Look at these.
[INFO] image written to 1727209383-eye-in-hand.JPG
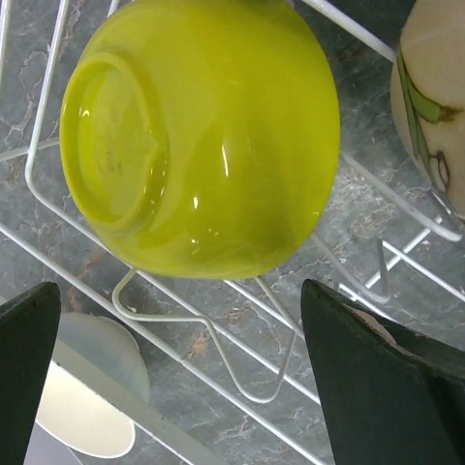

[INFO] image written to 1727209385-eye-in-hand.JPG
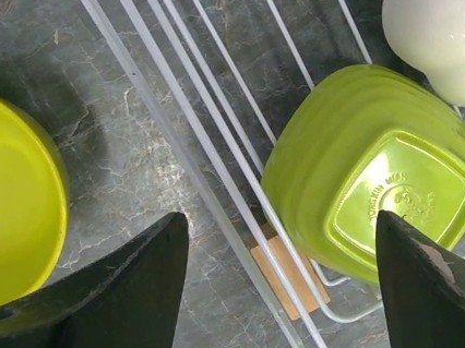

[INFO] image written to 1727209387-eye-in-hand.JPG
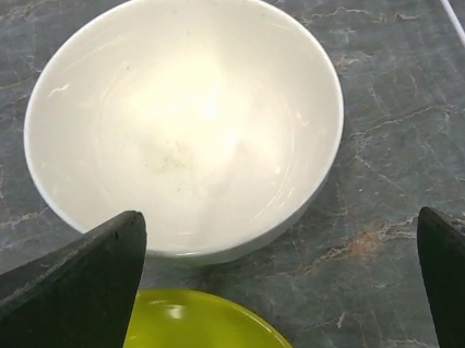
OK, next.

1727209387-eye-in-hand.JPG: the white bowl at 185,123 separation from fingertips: 9.6 cm.
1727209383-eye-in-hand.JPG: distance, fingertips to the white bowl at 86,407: 23.5 cm.
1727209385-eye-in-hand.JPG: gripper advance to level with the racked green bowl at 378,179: 3.7 cm.
